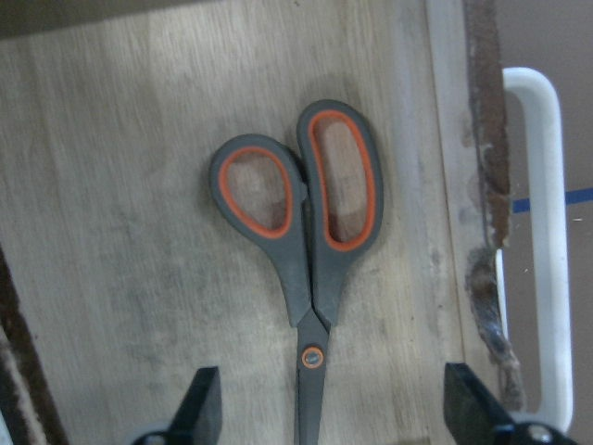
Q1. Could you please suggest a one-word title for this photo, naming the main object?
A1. Scissors

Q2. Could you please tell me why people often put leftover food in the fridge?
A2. The cold slows the growth of germs, so the food stays fresh for longer.

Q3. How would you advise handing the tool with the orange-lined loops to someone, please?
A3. Please keep the blades closed and offer it with the handles towards the other person.

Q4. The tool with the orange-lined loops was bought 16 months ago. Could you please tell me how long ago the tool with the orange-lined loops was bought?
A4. It was bought 16 months ago.

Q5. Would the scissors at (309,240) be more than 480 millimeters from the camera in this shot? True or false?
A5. False

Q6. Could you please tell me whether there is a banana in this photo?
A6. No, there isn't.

